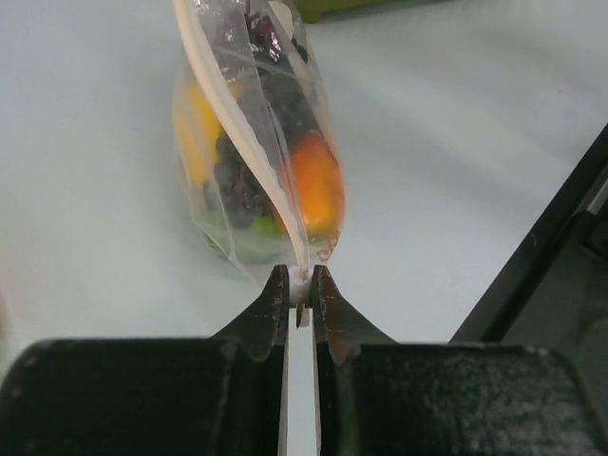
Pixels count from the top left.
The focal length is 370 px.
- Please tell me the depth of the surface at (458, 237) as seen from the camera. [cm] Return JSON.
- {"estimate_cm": 34.7}
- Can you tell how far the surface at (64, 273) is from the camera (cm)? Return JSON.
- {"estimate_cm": 34.5}
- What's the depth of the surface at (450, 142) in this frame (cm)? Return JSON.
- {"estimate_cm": 37.2}
